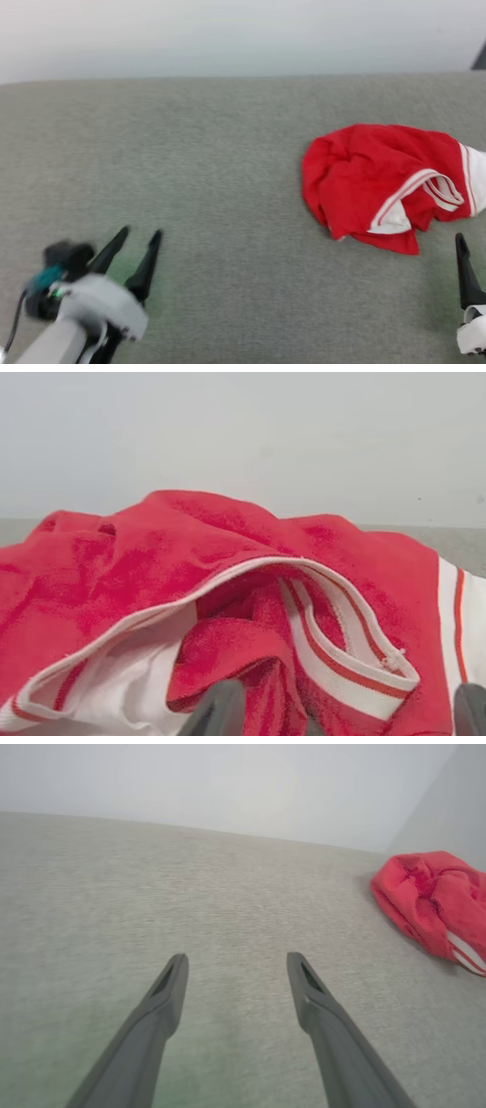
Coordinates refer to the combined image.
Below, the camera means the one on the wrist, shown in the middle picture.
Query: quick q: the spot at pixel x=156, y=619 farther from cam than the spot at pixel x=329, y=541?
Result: no
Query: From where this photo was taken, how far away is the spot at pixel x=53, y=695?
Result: Looks like 17.0 centimeters.
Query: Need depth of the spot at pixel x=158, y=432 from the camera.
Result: Maybe 54.3 centimeters.
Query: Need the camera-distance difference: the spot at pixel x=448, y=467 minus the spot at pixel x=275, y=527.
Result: The gap is 26.6 centimeters.
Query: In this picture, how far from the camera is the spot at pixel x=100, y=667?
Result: I'd estimate 17.7 centimeters.
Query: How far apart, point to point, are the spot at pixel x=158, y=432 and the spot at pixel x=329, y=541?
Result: About 34.6 centimeters, straight-line.
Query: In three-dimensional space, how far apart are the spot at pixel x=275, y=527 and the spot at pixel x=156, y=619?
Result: Approximately 8.0 centimeters.
